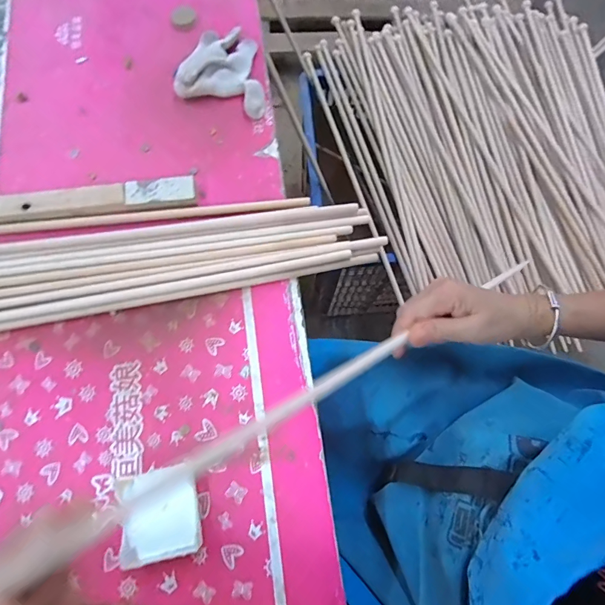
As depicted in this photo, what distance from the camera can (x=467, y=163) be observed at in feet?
2.379

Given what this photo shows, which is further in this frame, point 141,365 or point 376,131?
point 376,131

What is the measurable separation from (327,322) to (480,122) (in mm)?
598

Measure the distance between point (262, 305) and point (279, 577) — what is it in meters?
0.263

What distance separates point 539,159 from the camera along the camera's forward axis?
721mm

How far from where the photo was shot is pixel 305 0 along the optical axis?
4.193 feet

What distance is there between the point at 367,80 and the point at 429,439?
72.1cm

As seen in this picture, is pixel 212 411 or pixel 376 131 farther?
pixel 376 131

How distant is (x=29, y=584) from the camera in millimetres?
170

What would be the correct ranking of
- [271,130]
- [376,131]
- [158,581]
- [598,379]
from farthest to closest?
[376,131] > [271,130] > [598,379] > [158,581]

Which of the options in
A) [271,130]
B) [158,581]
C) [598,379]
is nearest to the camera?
[158,581]

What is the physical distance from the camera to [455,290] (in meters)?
0.362

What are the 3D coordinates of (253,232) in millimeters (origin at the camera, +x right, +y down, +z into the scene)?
(-57, -81, 440)

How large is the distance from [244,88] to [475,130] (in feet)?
1.599

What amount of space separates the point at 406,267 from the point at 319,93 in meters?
0.425

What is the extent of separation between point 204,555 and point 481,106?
2.836 ft

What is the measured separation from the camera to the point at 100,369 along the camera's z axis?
0.405 meters

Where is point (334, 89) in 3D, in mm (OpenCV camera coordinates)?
(67, -449, 800)

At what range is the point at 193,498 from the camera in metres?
0.366

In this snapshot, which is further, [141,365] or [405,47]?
[405,47]

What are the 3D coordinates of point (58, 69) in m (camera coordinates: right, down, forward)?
(-0.327, -0.312, 0.510)

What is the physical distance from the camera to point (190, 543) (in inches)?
13.70

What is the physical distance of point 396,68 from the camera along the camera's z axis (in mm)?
808
